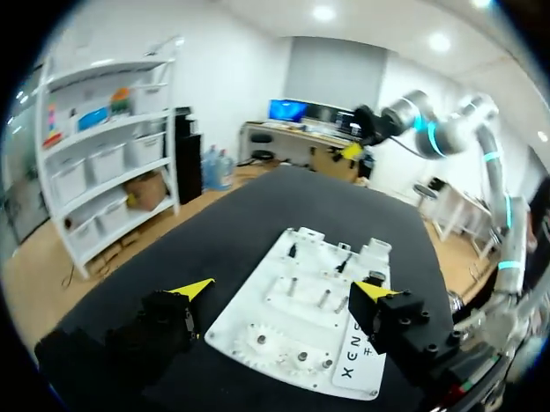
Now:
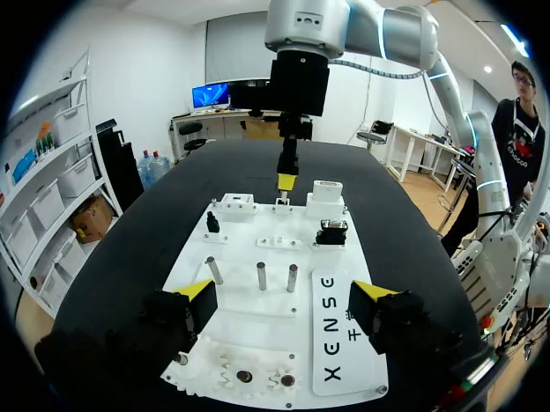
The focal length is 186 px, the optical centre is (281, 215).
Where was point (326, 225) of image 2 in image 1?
[371, 275]
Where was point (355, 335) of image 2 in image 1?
[368, 352]
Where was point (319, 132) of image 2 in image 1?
[378, 175]
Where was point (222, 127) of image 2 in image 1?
[290, 144]
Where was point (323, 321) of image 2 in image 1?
[352, 338]
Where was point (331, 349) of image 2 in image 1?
[351, 356]
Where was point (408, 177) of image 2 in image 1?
[450, 238]
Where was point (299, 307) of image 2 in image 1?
[339, 324]
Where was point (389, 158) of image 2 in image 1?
[437, 214]
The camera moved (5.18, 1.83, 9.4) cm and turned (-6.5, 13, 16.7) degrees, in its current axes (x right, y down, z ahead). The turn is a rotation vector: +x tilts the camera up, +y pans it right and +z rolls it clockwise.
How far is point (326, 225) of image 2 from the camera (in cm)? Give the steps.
Same point in image 1: (371, 275)
Lens distortion: too large to triangulate
Depth ≈ 22.6 cm
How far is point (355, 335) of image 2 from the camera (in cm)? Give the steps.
Same point in image 1: (368, 352)
Lens distortion: too large to triangulate
Depth ≈ 14.4 cm
